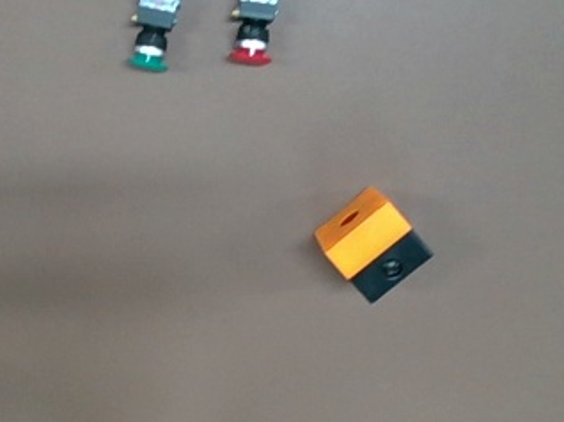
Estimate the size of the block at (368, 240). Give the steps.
Physical size ~ 8.5 cm
Endpoints: (343, 210), (402, 281)
Size in pixels = sqrt((402 - 343)**2 + (281 - 210)**2) = 92 px
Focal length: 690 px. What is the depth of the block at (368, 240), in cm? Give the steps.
Depth = focal length * physical size / size in pixels = 690 * 8.5 / 92 = 63.8 cm
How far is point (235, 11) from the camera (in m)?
0.629
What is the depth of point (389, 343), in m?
0.700
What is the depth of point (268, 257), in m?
0.686
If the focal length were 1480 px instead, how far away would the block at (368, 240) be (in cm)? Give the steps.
Depth = focal length * physical size / size in pixels = 1480 * 8.5 / 92 = 136.7 cm
